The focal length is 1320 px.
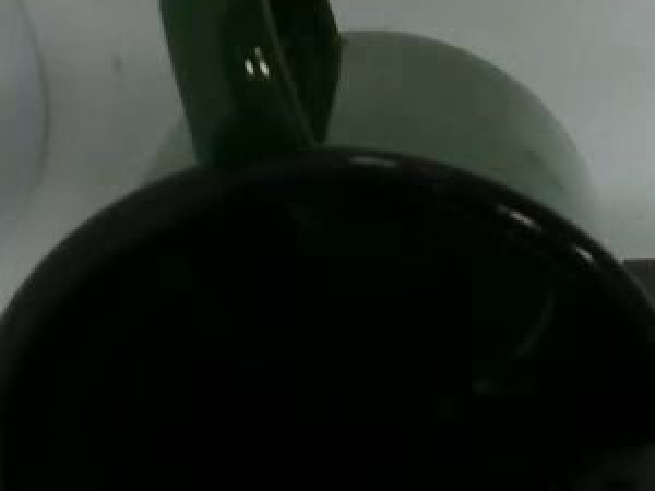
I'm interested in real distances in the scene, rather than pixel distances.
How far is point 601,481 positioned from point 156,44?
17.5 cm

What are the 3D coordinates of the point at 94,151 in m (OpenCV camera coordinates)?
(-0.050, -0.020, 0.285)

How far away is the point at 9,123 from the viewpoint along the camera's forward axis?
0.27 meters

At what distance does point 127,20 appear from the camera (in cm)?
27.5

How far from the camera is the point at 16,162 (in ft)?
0.90

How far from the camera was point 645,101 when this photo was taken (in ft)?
0.84

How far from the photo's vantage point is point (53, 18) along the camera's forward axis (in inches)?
10.97

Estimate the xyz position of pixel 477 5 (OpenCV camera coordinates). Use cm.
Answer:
(3.0, -4.8, 25.9)

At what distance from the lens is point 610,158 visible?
0.26 metres

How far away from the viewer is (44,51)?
281mm

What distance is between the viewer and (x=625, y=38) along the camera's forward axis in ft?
0.83

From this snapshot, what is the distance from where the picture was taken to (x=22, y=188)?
28.2 centimetres

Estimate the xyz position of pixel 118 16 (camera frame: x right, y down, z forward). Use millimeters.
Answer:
(-43, -48, 276)
